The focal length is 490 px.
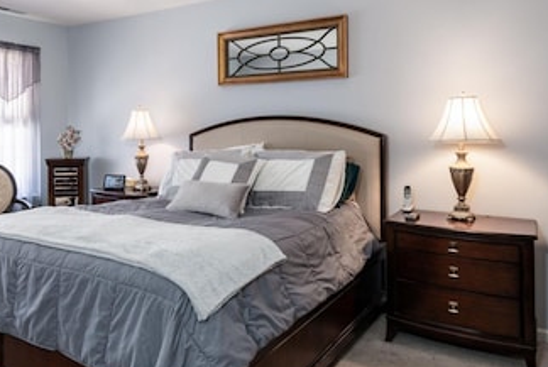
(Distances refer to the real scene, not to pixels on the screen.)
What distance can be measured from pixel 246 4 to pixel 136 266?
2.98 meters

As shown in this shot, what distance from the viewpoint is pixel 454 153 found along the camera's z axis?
3438mm

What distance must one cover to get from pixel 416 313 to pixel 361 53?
6.11 feet

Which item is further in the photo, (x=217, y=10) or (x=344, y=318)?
(x=217, y=10)

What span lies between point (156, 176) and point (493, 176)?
2.91m

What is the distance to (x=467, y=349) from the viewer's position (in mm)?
3086

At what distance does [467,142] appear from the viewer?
335cm

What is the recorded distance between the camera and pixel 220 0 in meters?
4.26

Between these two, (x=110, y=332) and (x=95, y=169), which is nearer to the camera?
(x=110, y=332)

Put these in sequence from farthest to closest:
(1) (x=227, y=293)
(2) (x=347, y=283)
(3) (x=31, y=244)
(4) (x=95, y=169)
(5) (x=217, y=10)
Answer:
(4) (x=95, y=169) > (5) (x=217, y=10) > (2) (x=347, y=283) > (3) (x=31, y=244) > (1) (x=227, y=293)

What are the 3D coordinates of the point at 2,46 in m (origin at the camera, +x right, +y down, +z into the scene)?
(-2.68, -1.35, 4.51)

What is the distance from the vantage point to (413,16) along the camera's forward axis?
11.5ft

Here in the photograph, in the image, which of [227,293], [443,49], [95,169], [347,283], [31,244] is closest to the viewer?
[227,293]

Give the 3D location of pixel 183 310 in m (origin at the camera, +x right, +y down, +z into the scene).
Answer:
(-0.32, 0.44, 1.65)

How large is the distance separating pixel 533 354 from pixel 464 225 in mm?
744

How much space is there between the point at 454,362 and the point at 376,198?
1175 millimetres

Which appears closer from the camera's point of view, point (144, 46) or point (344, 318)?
point (344, 318)

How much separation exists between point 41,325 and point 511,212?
2843 millimetres

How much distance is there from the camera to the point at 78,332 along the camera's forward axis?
1.87 metres

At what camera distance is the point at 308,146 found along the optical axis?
381 cm

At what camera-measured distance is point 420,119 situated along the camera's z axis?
138 inches

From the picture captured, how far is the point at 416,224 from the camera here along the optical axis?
9.90 ft

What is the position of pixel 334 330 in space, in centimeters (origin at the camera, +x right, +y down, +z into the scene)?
(31, 81, 274)
